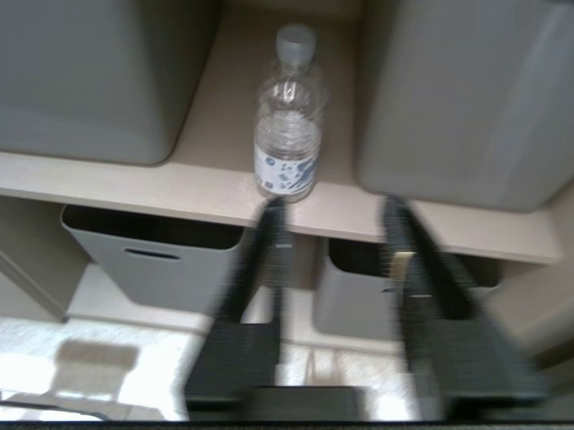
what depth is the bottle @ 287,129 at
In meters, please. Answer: around 0.339 m
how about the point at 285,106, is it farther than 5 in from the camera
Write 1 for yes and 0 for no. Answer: 1
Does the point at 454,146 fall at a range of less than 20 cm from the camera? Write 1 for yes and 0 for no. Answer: 0
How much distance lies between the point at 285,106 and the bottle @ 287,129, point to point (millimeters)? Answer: around 21 mm
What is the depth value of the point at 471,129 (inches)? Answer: around 13.2 in
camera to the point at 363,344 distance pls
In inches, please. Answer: around 29.6 in
